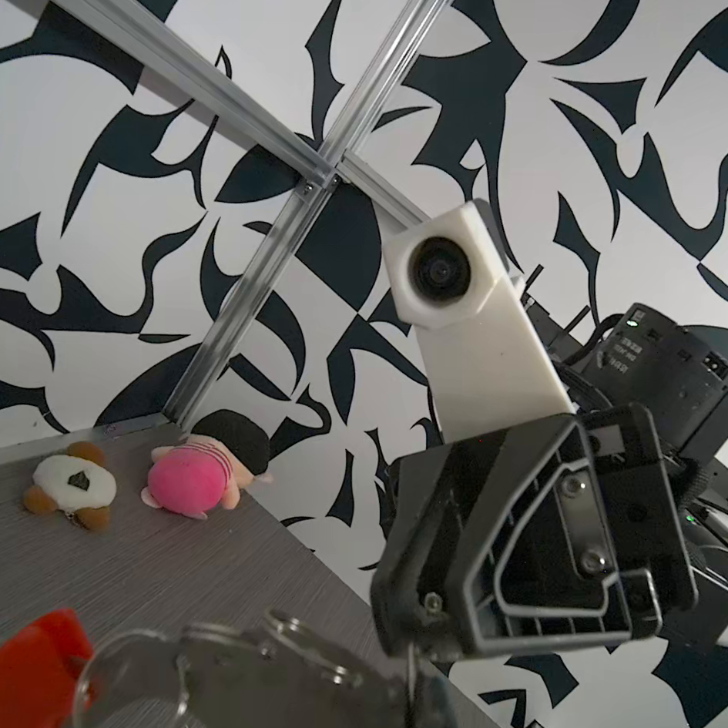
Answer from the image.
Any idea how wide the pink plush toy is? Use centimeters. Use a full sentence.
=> The breadth of the pink plush toy is about 10.4 centimetres.
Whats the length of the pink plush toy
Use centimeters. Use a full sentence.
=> The longest visible dimension of the pink plush toy is 17.2 centimetres.
